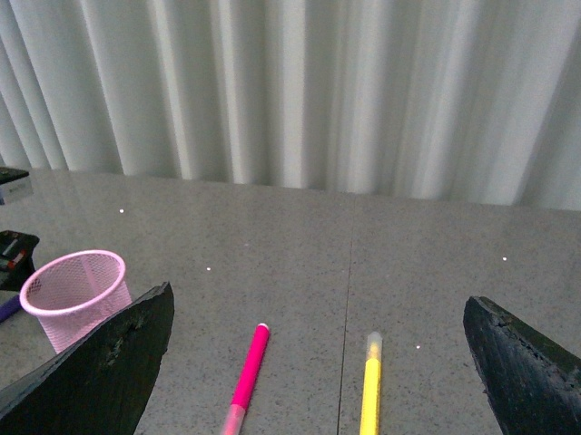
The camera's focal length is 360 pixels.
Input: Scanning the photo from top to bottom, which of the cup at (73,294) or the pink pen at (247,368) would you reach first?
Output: the cup
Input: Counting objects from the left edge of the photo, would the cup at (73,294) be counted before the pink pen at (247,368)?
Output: yes
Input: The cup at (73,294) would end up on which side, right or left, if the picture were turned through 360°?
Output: left
